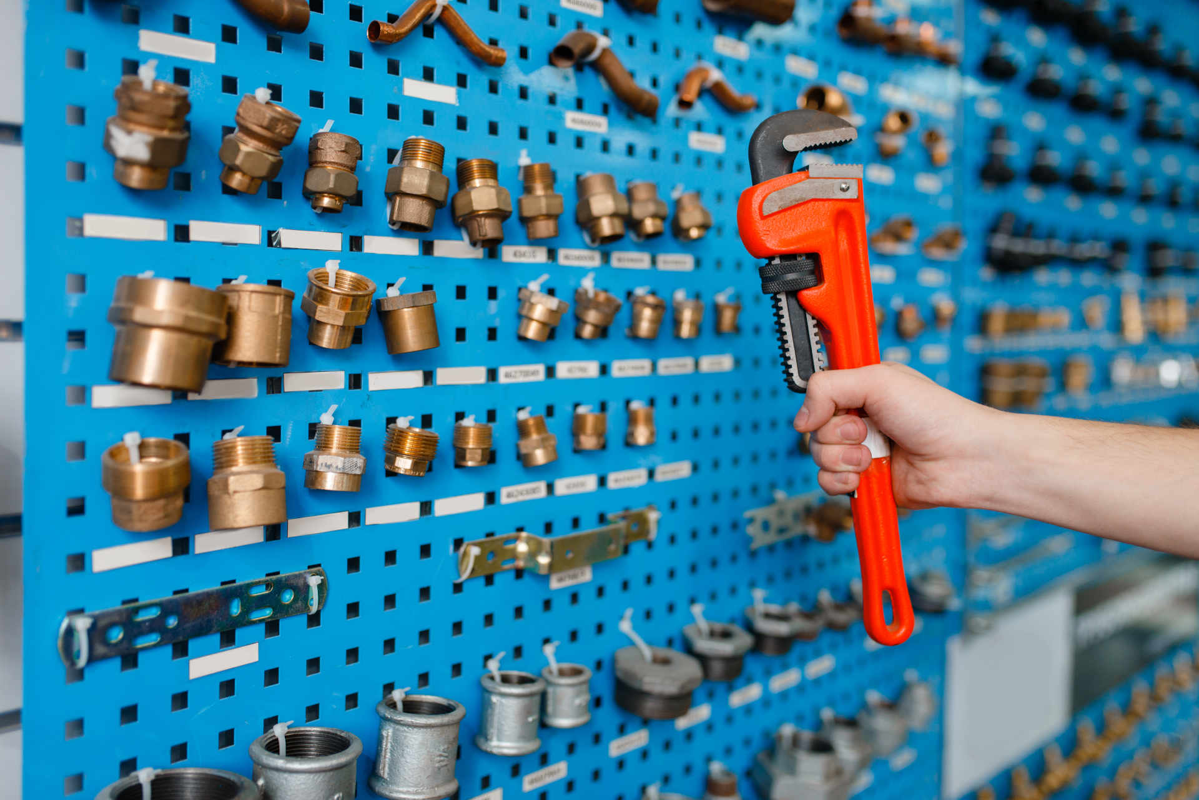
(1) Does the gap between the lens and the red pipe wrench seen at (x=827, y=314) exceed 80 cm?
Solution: No.
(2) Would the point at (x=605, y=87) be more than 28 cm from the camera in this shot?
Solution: Yes.
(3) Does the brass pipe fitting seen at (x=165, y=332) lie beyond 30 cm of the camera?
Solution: Yes.
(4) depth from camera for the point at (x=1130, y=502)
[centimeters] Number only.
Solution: 59.4
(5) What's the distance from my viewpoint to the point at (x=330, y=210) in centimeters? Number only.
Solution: 54.7
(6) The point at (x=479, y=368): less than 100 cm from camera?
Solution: Yes.
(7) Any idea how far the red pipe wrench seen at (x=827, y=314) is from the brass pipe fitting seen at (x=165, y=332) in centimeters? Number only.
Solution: 38.9
